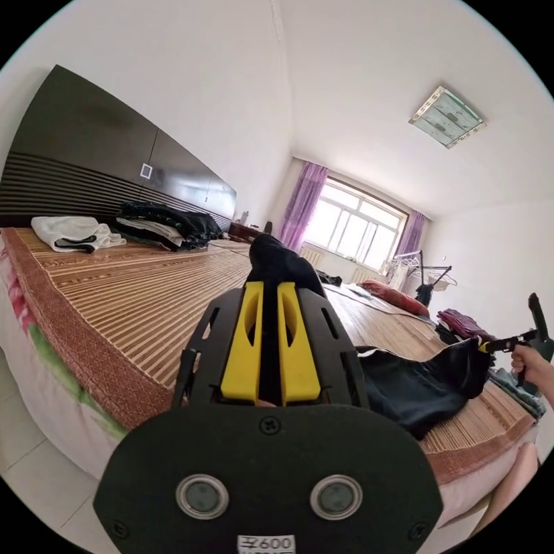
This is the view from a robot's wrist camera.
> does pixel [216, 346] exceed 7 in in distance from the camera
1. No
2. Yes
1.
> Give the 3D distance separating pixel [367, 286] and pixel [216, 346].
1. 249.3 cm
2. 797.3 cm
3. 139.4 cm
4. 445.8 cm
1.
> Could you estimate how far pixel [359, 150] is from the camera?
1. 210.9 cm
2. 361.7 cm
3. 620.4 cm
2.
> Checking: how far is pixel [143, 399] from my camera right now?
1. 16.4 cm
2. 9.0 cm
1.
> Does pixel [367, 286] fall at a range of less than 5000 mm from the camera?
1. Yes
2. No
1.
